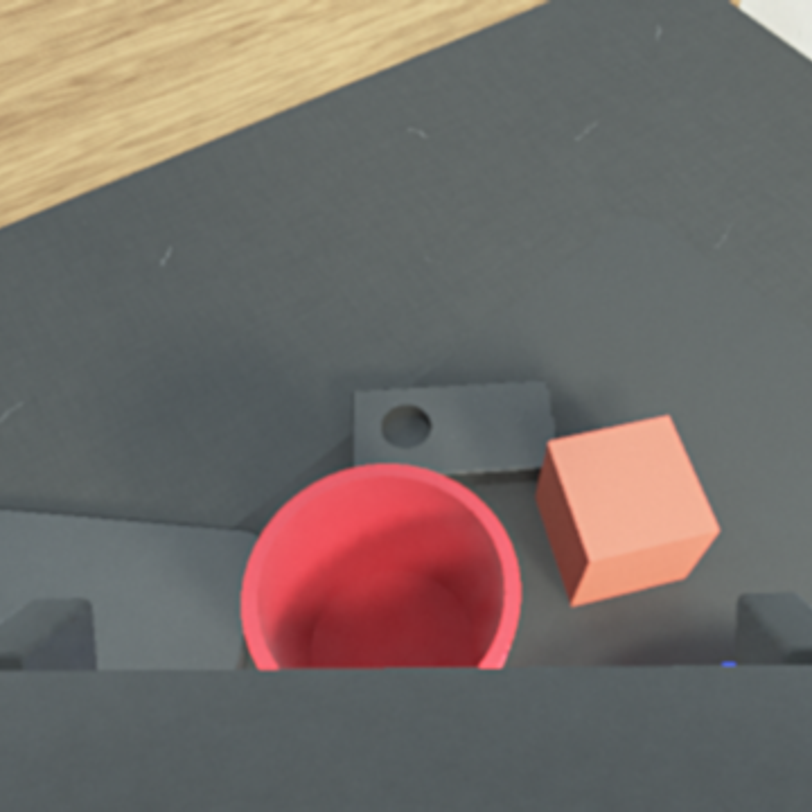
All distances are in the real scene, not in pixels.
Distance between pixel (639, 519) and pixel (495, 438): 8 cm
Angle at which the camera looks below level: 58°
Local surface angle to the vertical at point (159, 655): 90°
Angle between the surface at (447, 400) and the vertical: 90°
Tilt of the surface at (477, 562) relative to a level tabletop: 85°
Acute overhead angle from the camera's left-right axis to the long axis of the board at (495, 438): 3°
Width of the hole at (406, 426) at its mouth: 2 cm
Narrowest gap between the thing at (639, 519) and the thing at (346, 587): 3 cm
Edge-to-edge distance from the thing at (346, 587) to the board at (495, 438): 3 cm
